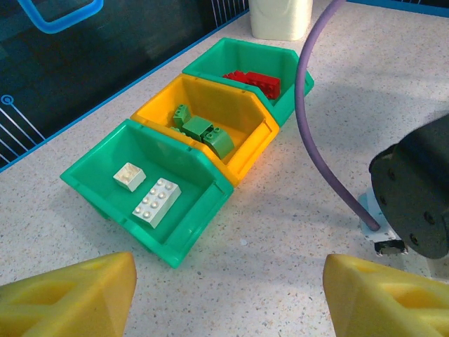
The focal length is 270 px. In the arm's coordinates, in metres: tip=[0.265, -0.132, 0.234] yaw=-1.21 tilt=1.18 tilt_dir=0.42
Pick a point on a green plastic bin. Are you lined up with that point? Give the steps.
Green plastic bin: at (163, 157)
Where the gripper would land if it went straight down: below the image
Gap right in the image ≈ -0.123 m
Gap up in the image ≈ 0.230 m
Image right, in the arm's axes = (cos(yaw), sin(yaw)) = (cos(-1.21), sin(-1.21)) = (0.353, -0.936)
Image up, in the arm's axes = (-sin(yaw), cos(yaw)) = (0.936, 0.353)
Move = gap right × image right + gap up × image up = -0.123 × (0.353, -0.936) + 0.230 × (0.936, 0.353) = (0.172, 0.196) m
Goal = tip + move = (0.265, -0.132) + (0.172, 0.196) = (0.437, 0.064) m
Distance to move = √(0.172² + 0.196²) = 0.261 m
Lined up (within 0.02 m)? 0.261 ≥ 0.02, so no
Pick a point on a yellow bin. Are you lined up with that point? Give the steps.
Yellow bin: at (234, 109)
Where the gripper would land if it went straight down: below the image
Gap right in the image ≈ -0.017 m
Gap up in the image ≈ 0.304 m
Image right, in the arm's axes = (cos(yaw), sin(yaw)) = (cos(-1.21), sin(-1.21)) = (0.353, -0.936)
Image up, in the arm's axes = (-sin(yaw), cos(yaw)) = (0.936, 0.353)
Move = gap right × image right + gap up × image up = -0.017 × (0.353, -0.936) + 0.304 × (0.936, 0.353) = (0.279, 0.123) m
Goal = tip + move = (0.265, -0.132) + (0.279, 0.123) = (0.544, -0.009) m
Distance to move = √(0.279² + 0.123²) = 0.305 m
Lined up (within 0.02 m)? 0.305 ≥ 0.02, so no
